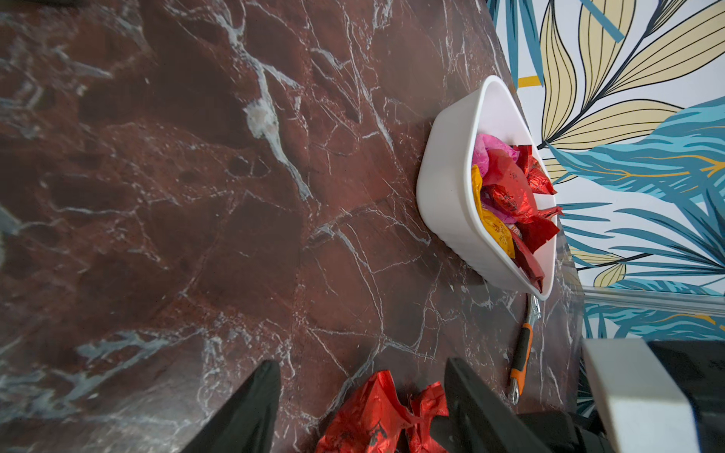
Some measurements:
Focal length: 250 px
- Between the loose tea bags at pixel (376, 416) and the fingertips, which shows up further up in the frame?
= the fingertips
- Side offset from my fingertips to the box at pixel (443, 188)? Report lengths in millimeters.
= right 72
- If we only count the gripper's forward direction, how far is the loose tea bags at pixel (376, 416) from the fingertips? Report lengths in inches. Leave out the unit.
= 1
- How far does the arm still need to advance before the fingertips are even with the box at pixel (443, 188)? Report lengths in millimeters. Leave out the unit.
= 149
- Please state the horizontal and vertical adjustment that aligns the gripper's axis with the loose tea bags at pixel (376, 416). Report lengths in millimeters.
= right 9, then down 85
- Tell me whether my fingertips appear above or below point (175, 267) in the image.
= below
